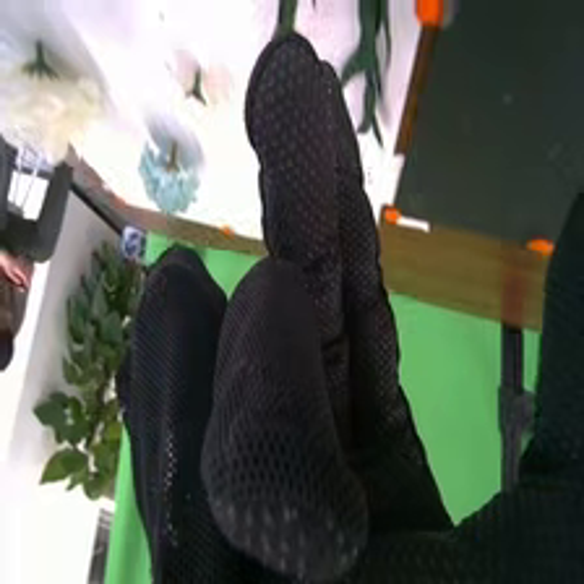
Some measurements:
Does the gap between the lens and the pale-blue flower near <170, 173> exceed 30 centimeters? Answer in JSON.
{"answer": false}
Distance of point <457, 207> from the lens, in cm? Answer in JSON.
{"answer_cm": 20.7}
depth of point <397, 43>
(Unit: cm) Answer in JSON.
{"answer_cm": 13.6}
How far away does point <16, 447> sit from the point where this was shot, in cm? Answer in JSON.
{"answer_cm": 234.4}
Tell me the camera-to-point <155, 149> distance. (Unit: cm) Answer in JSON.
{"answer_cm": 25.0}
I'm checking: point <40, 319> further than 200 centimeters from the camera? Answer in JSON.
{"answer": true}
